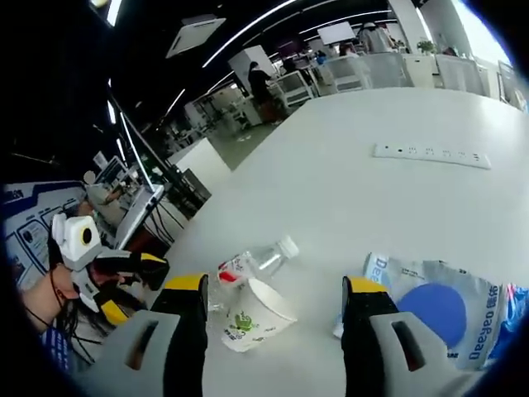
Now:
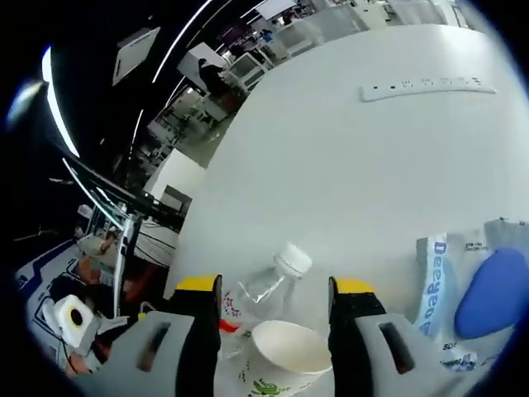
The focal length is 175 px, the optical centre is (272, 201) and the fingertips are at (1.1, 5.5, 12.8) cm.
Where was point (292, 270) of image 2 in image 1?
[286, 252]
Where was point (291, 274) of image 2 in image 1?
[285, 255]
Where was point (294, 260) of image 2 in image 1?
[289, 247]
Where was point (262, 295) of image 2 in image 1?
[262, 264]
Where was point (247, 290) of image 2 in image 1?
[252, 257]
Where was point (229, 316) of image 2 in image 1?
[232, 269]
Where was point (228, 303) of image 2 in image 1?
[236, 261]
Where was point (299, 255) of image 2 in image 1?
[293, 244]
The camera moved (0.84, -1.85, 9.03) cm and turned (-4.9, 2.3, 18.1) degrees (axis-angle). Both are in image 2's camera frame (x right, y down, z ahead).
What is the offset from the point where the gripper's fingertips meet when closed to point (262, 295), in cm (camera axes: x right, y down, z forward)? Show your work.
Match in image 1: (262, 264)
Lens distortion: too large to triangulate
Depth by eye ≈ 14.1 cm
Right of the camera ≈ -0.9 cm
Down from the camera ≈ 8.5 cm
Offset = (right, down, depth) − fingertips = (-0.9, 8.5, 14.1) − (1.1, 5.5, 12.8) = (-2.0, 3.0, 1.3) cm
If I closed now, would that point be between the fingertips? no
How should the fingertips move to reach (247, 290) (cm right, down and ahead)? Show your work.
Match in image 1: (252, 257)
Lens distortion: too large to triangulate
Depth by eye ≈ 14.3 cm
Right of the camera ≈ -2.3 cm
Down from the camera ≈ 8.1 cm
Offset = (right, down, depth) − fingertips = (-2.3, 8.1, 14.3) − (1.1, 5.5, 12.8) = (-3.4, 2.6, 1.5) cm
If I closed now, would that point be between the fingertips? no
